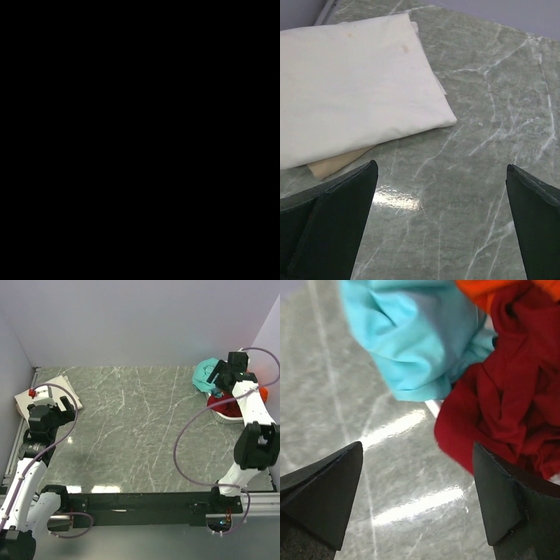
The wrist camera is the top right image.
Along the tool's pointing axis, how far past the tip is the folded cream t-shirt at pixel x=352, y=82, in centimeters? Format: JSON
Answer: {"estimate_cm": 20.4}
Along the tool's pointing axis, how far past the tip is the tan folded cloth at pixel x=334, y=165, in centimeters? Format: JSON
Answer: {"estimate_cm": 9.7}
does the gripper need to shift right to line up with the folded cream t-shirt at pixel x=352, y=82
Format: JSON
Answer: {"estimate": false}
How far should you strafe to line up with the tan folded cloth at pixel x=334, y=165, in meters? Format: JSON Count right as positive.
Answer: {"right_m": -0.161}
